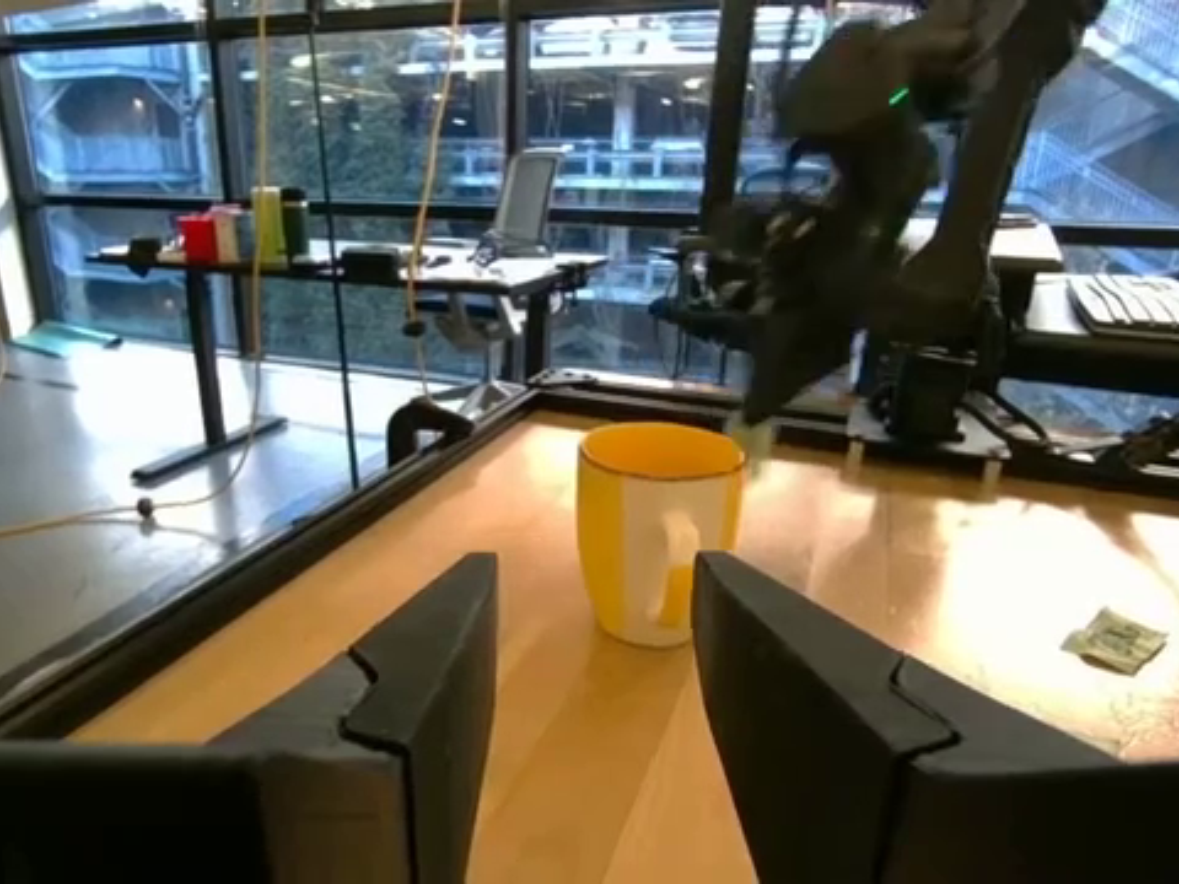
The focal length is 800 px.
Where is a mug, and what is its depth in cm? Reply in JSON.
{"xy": [657, 526], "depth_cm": 38.2}
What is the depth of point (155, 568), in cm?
226.5
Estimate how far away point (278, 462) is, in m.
3.022
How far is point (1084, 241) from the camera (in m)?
2.505
